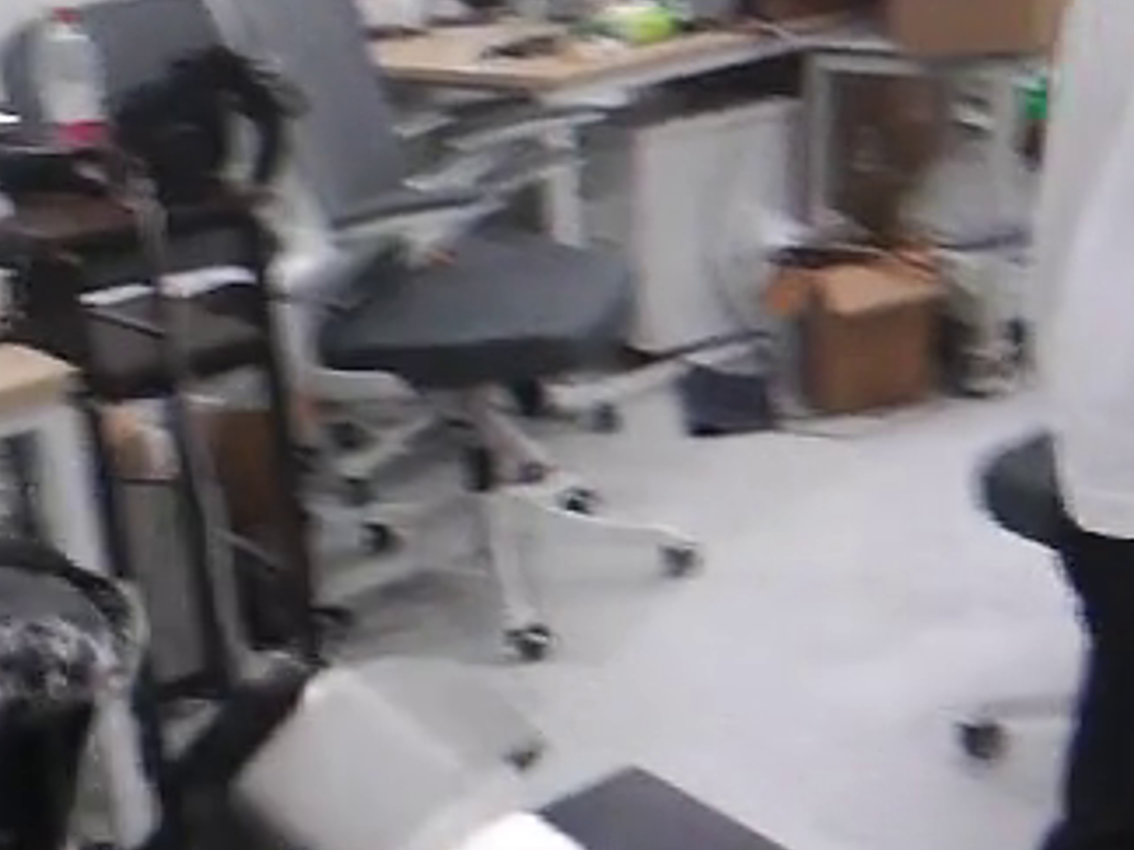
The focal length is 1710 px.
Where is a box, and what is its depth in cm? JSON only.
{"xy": [866, 313], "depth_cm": 318.6}
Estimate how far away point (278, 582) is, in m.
2.485
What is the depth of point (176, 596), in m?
2.459
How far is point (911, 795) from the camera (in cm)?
210.8
